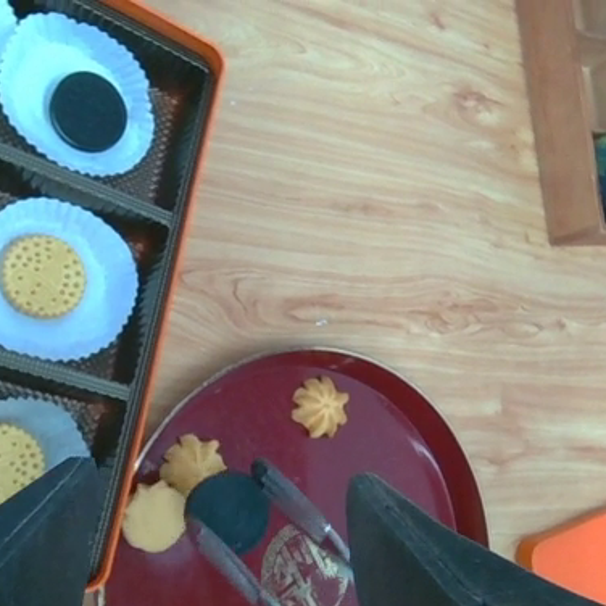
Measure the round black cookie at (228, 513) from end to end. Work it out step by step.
Physical size: about 4.5 cm
Endpoints: (213, 533), (257, 479)
Apparent size = sqrt((257 - 213)^2 + (533 - 479)^2) = 70 px
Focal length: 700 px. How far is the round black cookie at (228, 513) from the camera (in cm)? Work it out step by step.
Distance = focal length * physical size / apparent size = 700 * 4.5 / 70 = 45.0 cm
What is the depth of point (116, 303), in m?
0.41
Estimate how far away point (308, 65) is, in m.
0.51
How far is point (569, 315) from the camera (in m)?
0.62
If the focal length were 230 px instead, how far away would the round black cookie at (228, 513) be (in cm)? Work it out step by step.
Distance = focal length * physical size / apparent size = 230 * 4.5 / 70 = 14.8 cm
